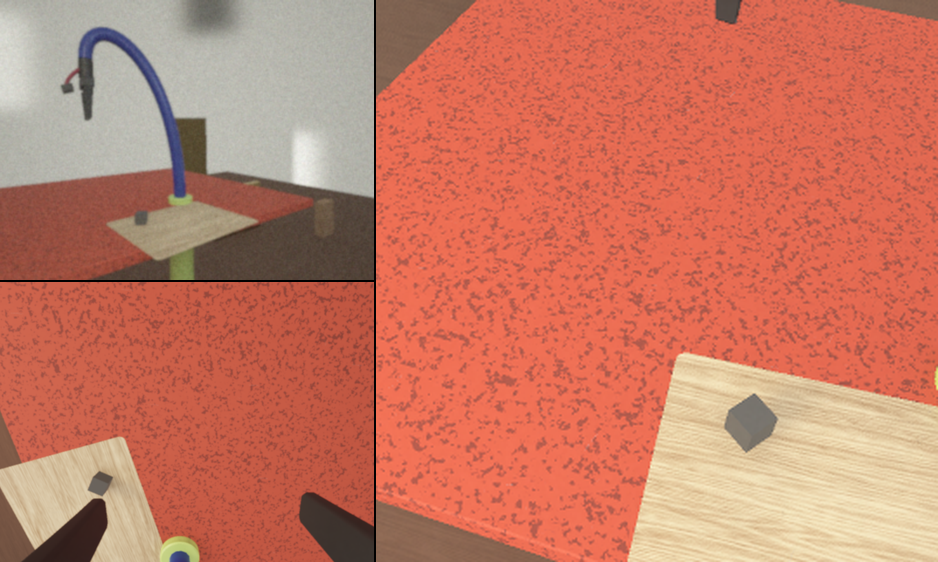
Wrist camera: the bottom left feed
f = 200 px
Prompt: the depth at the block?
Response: Close to 392 mm.

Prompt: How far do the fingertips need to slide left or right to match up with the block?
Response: Maybe 170 mm left.

